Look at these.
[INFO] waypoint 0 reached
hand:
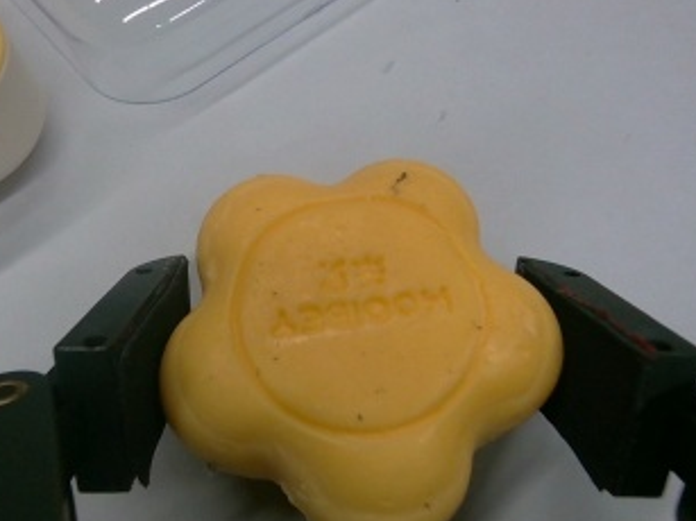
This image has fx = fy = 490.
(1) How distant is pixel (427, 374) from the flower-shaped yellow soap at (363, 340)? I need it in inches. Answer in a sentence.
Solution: The Euclidean distance from the flower-shaped yellow soap at (363, 340) to pixel (427, 374) measures 0.4 inches.
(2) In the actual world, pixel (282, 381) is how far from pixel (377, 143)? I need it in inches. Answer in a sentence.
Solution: The real-world distance between pixel (282, 381) and pixel (377, 143) is approximately 3.3 inches.
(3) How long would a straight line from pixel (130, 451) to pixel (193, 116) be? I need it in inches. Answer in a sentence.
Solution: The segment joining pixel (130, 451) and pixel (193, 116) has a length of 3.7 inches.
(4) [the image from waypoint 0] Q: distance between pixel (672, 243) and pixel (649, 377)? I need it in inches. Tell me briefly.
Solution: Straight-line distance, pixel (672, 243) to pixel (649, 377): 2.7 inches.
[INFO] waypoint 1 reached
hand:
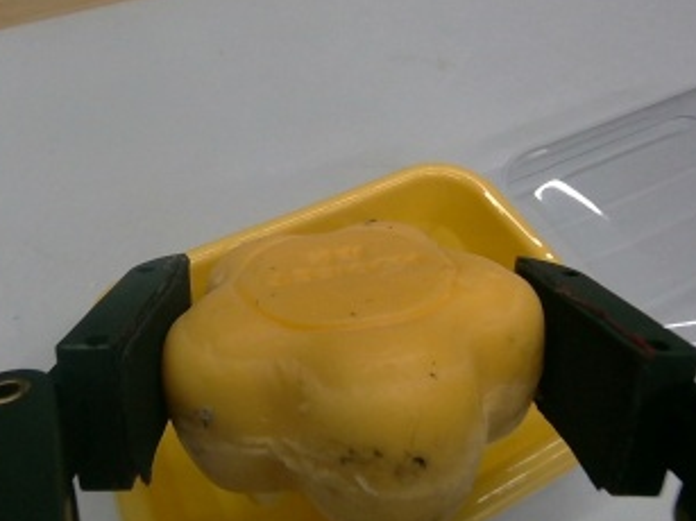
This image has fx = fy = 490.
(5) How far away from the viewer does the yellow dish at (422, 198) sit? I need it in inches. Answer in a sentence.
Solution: The yellow dish at (422, 198) is at a depth of 6.4 inches.
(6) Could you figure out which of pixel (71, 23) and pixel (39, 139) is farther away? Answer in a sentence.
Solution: Looking at pixel (71, 23) and pixel (39, 139), the one further back is pixel (71, 23).
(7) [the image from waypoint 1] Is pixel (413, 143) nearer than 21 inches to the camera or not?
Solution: Yes
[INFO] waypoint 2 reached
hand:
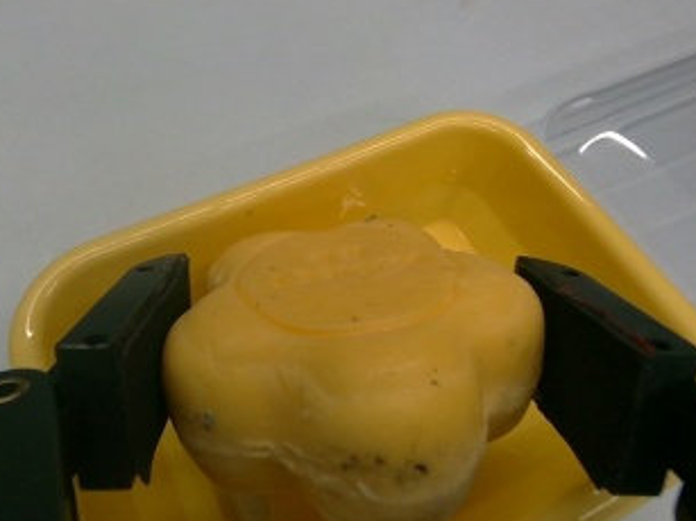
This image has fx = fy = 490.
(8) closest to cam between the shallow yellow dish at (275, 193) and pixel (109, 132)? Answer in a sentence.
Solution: Between the shallow yellow dish at (275, 193) and pixel (109, 132), the one that comes first in depth is the shallow yellow dish at (275, 193).
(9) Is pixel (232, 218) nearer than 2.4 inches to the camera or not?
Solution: No
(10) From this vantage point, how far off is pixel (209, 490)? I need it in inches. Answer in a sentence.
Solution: The distance between the camera and pixel (209, 490) comes out to 4.2 inches.
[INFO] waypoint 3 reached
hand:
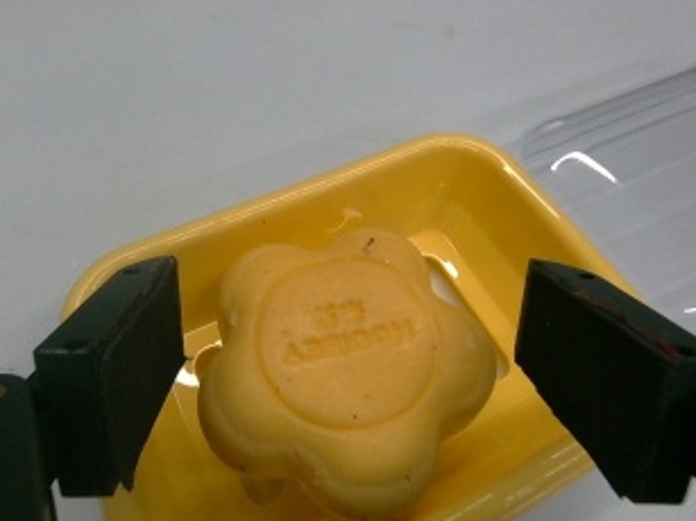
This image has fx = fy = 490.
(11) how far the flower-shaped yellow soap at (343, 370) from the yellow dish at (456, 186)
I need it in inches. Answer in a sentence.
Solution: As the crow flies, the flower-shaped yellow soap at (343, 370) to the yellow dish at (456, 186) is 3.1 inches.
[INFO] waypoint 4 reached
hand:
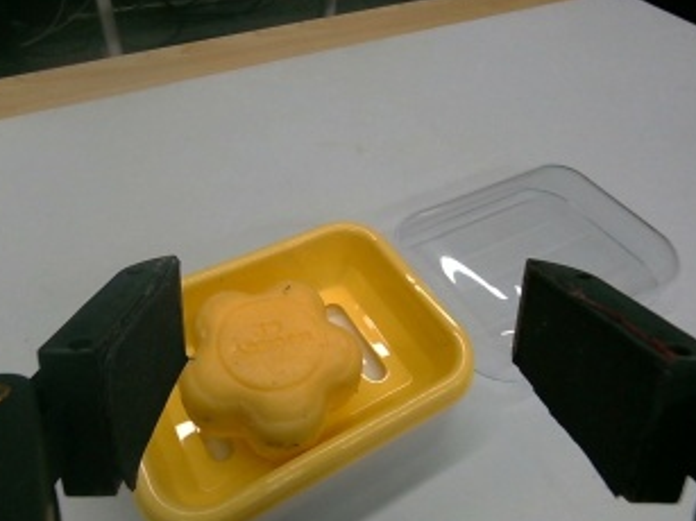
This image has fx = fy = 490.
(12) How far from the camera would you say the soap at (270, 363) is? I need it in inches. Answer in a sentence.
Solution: The picture puts the soap at (270, 363) at a depth of 6.4 inches.
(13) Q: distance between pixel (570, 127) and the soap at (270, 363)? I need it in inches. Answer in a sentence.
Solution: The distance from pixel (570, 127) to the soap at (270, 363) is 11.9 inches.
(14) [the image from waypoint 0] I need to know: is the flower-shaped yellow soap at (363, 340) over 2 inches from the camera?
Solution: Yes
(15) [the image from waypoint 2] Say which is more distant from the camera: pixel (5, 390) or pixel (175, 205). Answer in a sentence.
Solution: Between pixel (5, 390) and pixel (175, 205), the one lying at greater depth is pixel (175, 205).
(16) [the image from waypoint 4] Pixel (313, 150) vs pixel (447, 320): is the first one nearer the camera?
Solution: No
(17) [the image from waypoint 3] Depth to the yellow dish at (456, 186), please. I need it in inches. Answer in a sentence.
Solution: The z-distance from the camera to the yellow dish at (456, 186) is 6.0 inches.
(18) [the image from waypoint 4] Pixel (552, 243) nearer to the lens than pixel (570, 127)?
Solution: Yes
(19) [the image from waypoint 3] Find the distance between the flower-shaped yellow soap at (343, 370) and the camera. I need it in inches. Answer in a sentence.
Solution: The flower-shaped yellow soap at (343, 370) is at a depth of 3.8 inches.
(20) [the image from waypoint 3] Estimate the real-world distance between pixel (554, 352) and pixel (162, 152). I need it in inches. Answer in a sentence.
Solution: The real-world distance between pixel (554, 352) and pixel (162, 152) is approximately 5.9 inches.
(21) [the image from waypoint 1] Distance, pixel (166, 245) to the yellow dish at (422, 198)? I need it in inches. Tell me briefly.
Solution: Straight-line distance, pixel (166, 245) to the yellow dish at (422, 198): 3.7 inches.
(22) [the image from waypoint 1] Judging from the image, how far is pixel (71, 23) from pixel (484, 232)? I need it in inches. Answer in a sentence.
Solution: The distance separating pixel (71, 23) and pixel (484, 232) is roughly 9.5 inches.
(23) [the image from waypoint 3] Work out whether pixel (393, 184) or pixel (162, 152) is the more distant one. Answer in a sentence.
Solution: Between pixel (393, 184) and pixel (162, 152), the more distant from the lens is pixel (162, 152).
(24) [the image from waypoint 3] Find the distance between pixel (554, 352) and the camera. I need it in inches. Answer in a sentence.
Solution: Measured from the camera, pixel (554, 352) is 3.5 inches away.
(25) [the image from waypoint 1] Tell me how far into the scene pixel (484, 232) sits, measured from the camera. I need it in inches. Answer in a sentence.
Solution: From where the picture was taken, pixel (484, 232) is about 6.2 inches away.
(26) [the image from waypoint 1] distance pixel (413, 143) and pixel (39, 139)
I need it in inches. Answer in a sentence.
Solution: From pixel (413, 143) to pixel (39, 139) it is 6.4 inches.
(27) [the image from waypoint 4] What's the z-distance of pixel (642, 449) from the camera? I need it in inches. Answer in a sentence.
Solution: Along the camera's viewing axis, pixel (642, 449) is 2.8 inches out.
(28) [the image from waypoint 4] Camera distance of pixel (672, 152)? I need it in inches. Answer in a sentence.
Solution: Pixel (672, 152) has a depth from the camera of 14.2 inches.
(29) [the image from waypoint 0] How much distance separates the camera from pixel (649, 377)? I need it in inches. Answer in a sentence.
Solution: The distance between the camera and pixel (649, 377) comes out to 2.6 inches.
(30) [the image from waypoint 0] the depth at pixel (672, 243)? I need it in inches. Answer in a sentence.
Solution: The z-distance from the camera to pixel (672, 243) is 4.8 inches.
